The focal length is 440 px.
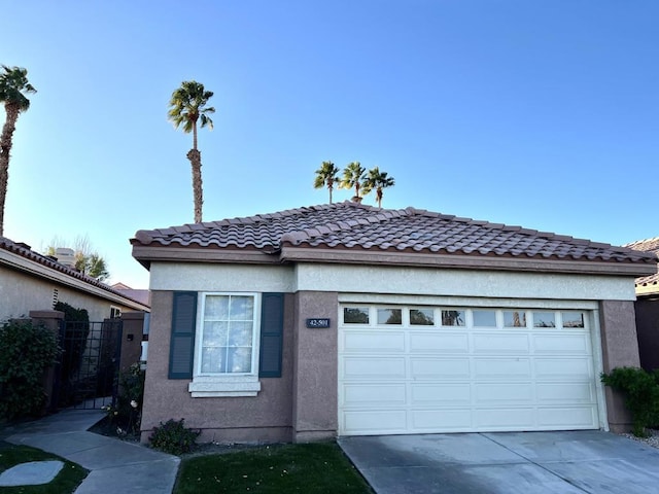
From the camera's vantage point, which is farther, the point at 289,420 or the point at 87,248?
the point at 87,248

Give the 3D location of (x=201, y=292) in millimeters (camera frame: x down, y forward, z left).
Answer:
(870, 8375, 2435)

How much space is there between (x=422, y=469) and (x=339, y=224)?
4.93 m

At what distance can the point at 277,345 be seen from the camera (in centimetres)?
838

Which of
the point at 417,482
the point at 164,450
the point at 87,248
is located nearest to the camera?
the point at 417,482

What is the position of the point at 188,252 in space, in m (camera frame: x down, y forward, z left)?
(0.11, 8.23, 2.62)

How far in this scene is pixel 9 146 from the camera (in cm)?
1977

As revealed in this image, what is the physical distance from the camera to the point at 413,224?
10.7 meters

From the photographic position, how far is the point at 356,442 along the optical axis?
7617 mm

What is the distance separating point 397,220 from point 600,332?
4.97 meters

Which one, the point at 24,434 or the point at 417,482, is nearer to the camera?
the point at 417,482

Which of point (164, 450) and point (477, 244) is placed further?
point (477, 244)

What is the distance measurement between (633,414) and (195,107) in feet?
75.5

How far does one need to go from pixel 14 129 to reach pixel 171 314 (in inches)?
694

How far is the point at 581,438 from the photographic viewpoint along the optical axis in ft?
26.6

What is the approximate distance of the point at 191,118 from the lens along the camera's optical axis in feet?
79.1

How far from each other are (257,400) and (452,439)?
3.59 m

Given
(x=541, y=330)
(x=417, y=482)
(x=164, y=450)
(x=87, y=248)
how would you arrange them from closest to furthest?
(x=417, y=482) → (x=164, y=450) → (x=541, y=330) → (x=87, y=248)

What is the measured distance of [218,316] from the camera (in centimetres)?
841

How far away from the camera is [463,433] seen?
8.35 m

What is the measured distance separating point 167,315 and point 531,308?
7219 mm

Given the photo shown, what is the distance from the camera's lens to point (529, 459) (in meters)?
6.85

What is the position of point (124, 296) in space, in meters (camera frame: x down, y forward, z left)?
(2.34, 20.67, 9.63)
